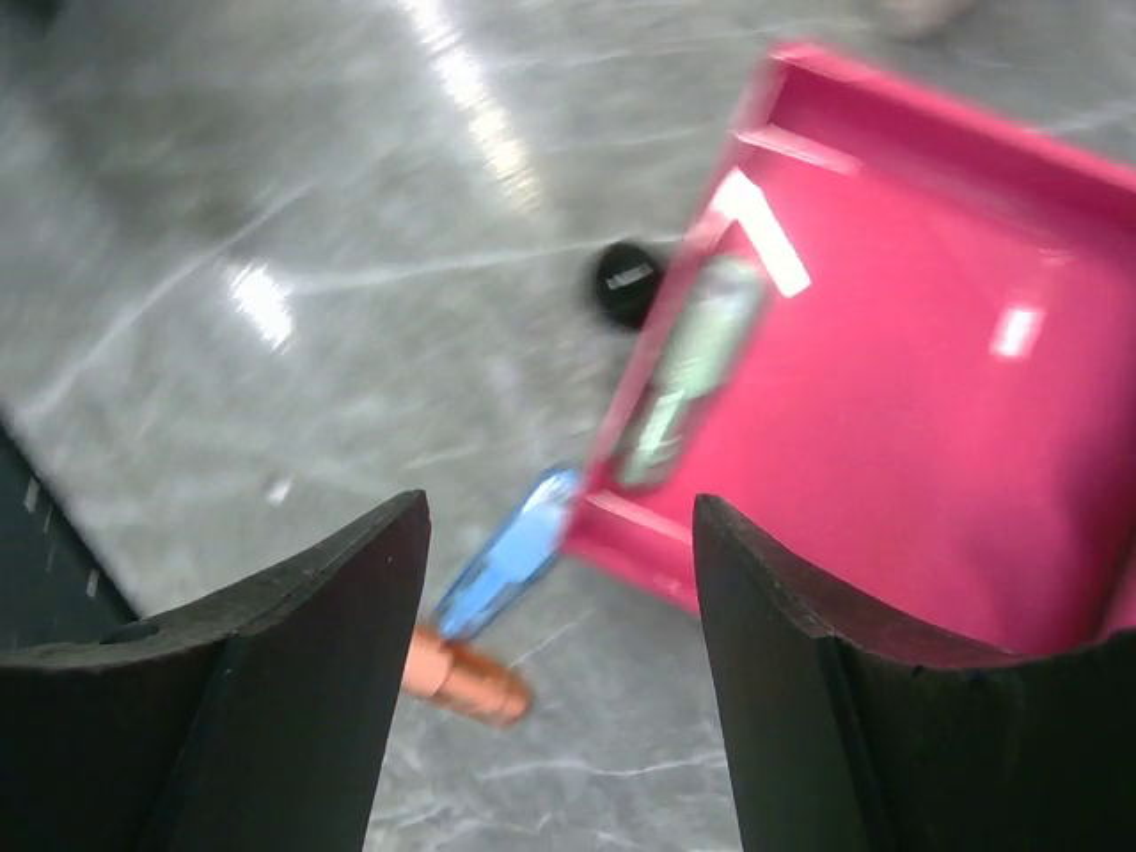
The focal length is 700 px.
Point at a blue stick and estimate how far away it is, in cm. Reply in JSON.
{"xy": [508, 554], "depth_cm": 28.0}
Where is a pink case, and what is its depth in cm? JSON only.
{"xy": [888, 407], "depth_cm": 23.7}
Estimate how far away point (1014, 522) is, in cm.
23.4
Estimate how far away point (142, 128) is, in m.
0.263
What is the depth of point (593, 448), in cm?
29.2
